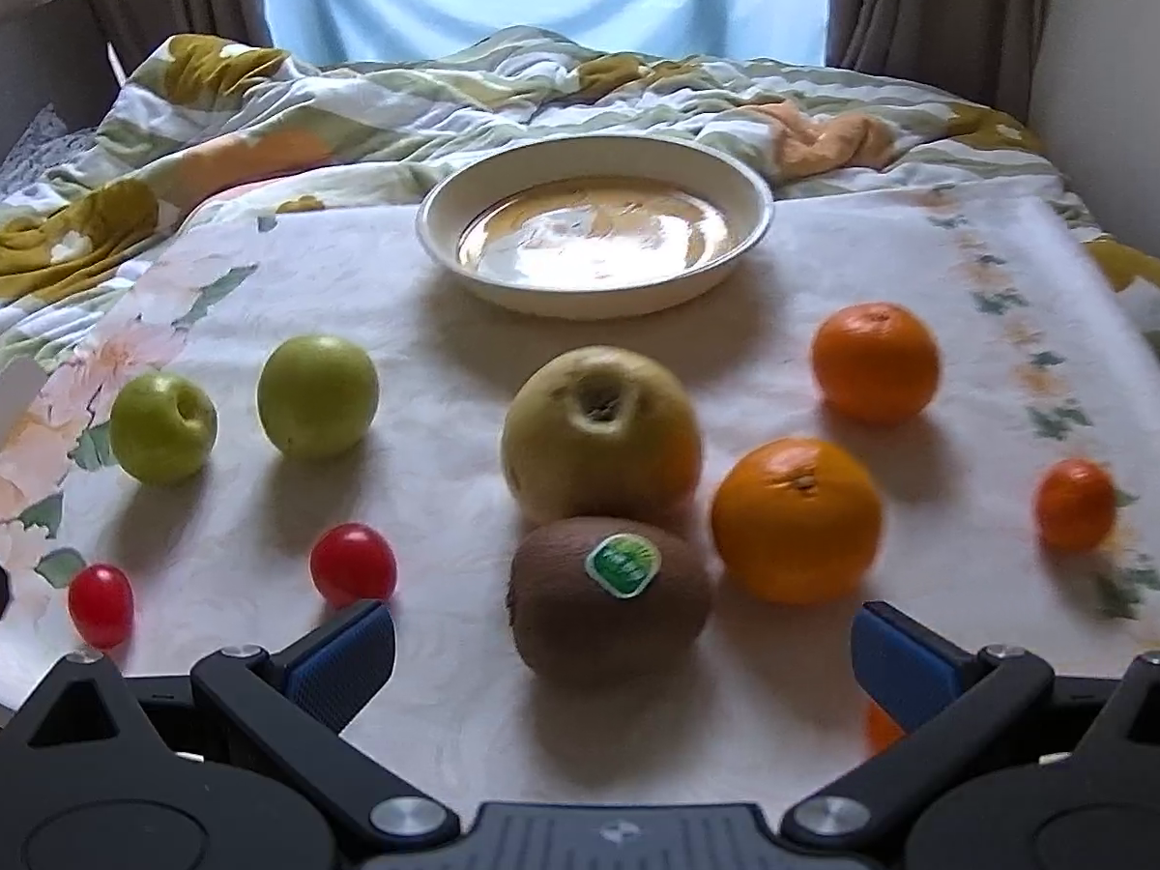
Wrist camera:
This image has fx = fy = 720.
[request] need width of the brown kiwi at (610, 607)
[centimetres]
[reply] About 6.0 cm.
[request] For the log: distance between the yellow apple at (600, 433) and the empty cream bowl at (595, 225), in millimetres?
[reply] About 220 mm.
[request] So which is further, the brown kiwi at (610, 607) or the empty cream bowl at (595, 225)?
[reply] The empty cream bowl.
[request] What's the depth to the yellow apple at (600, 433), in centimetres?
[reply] About 22.4 cm.
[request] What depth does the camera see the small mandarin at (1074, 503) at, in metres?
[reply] About 0.227 m.
